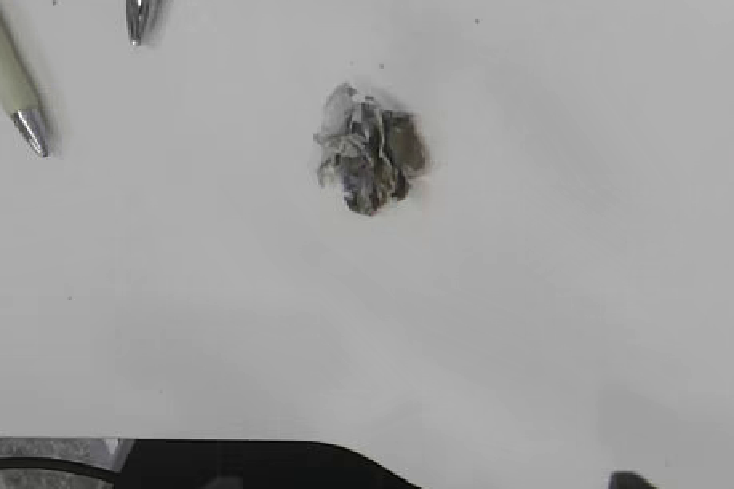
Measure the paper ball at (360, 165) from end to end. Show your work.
True span ≈ 3.7 cm
Opposite edges: (343, 200), (392, 102)
Apparent span = sqrt((392 - 343)^2 + (200 - 102)^2) = 110 px
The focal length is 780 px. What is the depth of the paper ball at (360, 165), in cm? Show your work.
Distance = focal length * true span / apparent span = 780 * 3.7 / 110 = 26.2 cm
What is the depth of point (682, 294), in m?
0.27
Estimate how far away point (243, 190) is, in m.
0.28
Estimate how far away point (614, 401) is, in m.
0.28
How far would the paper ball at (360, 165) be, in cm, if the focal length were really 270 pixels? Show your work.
Distance = focal length * true span / apparent span = 270 * 3.7 / 110 = 9.1 cm
